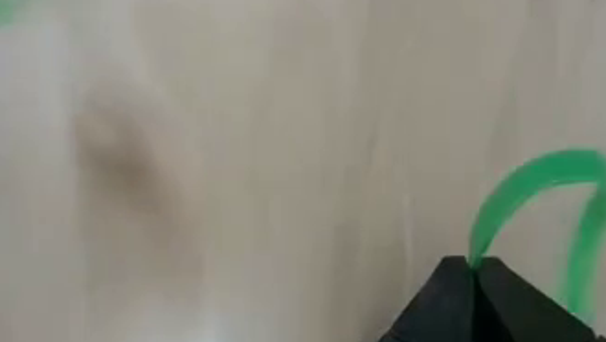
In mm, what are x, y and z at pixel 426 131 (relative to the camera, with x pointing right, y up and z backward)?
(42, 13, -199)

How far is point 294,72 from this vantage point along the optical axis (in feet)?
0.644

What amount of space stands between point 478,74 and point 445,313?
0.127 metres

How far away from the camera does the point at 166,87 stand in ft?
0.671

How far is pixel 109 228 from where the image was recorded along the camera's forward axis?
23.2 centimetres

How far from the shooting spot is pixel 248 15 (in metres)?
0.191

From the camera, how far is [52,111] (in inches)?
8.41

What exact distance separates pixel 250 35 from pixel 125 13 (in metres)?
0.039

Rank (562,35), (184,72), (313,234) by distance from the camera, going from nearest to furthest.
(562,35) < (184,72) < (313,234)

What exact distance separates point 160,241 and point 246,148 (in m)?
0.052

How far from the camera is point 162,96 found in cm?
20.6

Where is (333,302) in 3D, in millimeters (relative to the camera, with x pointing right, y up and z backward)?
(12, -52, -234)

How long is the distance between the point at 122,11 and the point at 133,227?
3.09 inches

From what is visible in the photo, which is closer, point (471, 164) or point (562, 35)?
point (562, 35)

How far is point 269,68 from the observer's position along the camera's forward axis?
19.7 cm

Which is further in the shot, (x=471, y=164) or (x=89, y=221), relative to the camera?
(x=89, y=221)

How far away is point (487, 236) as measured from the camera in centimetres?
21.3

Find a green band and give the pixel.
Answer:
(549,201)
